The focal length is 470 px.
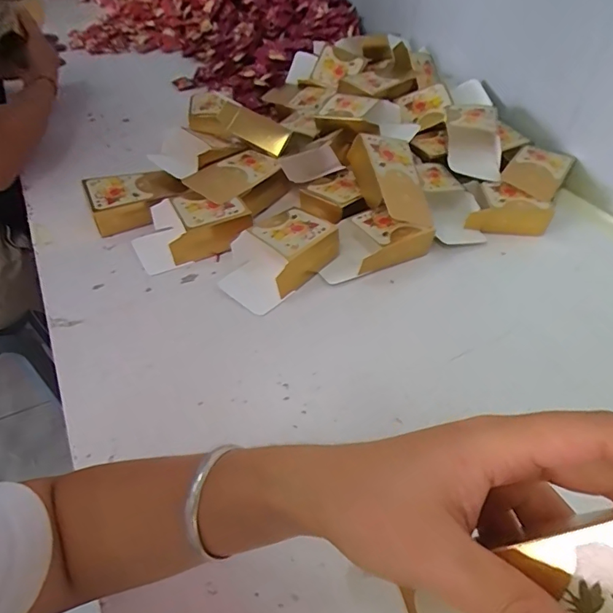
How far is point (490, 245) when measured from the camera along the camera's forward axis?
58.4 cm

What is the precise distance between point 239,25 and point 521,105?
0.609 metres

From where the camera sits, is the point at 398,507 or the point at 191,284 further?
the point at 191,284

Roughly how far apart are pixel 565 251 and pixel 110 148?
2.260 ft

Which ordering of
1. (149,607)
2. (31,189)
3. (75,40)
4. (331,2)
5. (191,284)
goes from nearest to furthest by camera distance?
(149,607)
(191,284)
(31,189)
(331,2)
(75,40)

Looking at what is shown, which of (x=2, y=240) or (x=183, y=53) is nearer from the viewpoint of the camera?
(x=2, y=240)

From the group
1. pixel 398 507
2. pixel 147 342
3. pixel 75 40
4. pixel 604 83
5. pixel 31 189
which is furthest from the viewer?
pixel 75 40

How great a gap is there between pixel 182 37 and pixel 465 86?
0.712 meters

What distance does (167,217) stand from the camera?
592 millimetres

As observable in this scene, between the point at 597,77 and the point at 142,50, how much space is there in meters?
0.940

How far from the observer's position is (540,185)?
2.006ft

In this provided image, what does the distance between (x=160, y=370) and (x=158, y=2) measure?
1.153 m

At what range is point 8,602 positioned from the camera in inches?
9.16

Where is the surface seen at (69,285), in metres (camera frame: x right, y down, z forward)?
(-0.266, -0.023, 0.529)

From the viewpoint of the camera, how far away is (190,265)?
1.834 feet

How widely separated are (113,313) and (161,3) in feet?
3.444

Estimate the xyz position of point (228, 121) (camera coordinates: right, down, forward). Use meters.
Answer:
(-0.109, -0.258, 0.659)

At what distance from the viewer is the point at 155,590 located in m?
0.318

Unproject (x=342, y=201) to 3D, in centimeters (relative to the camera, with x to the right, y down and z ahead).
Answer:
(4.4, -12.7, 57.3)

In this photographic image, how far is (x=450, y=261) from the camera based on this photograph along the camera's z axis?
56.7 cm

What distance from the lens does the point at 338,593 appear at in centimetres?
31.7

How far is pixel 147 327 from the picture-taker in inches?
19.44
